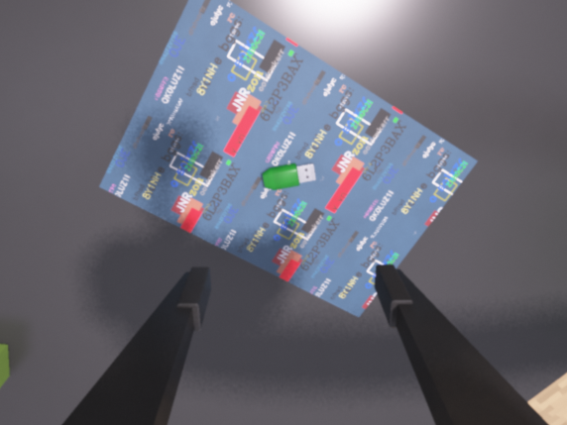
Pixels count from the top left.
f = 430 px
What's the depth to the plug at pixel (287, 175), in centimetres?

about 29.6 cm

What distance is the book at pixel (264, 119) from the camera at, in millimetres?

about 291 mm

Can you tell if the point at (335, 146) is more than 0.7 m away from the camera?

no

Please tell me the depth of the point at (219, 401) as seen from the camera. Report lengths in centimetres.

about 40.2 cm

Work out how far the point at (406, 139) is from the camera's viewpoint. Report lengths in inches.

about 11.8 in

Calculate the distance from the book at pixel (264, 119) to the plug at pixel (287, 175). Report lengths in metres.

about 0.042 m

